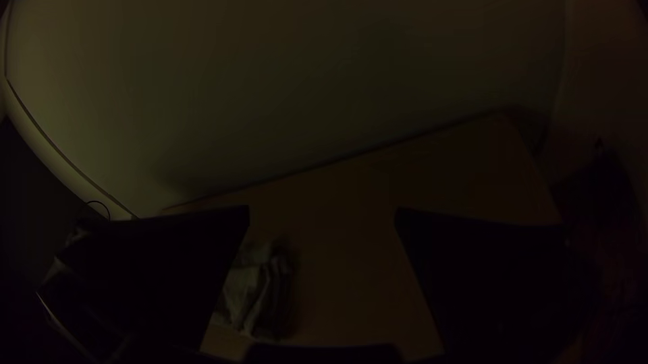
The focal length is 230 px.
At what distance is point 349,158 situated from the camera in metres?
0.523

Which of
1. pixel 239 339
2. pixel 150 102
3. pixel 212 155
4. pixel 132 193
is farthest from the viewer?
pixel 132 193

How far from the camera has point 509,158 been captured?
33.3 centimetres

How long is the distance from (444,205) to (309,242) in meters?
0.260

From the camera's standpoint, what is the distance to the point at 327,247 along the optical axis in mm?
405

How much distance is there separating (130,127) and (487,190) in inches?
32.67

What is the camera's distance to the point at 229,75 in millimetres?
391

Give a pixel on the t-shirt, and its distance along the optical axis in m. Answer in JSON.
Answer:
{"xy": [246, 296], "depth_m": 0.395}

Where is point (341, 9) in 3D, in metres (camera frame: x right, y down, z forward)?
(0.030, -0.224, 0.308)

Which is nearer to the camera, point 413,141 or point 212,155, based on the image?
point 413,141

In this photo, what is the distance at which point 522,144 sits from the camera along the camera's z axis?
329 mm

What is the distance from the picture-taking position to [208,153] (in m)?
0.547

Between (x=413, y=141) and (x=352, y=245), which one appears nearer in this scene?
(x=352, y=245)

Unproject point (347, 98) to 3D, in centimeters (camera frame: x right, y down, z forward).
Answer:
(4.7, -10.7, 43.4)

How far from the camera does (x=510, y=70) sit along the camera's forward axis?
14.03 inches

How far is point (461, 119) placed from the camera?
46.0 cm

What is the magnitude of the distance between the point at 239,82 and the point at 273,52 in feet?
0.295

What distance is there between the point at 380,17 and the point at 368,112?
19.5 centimetres
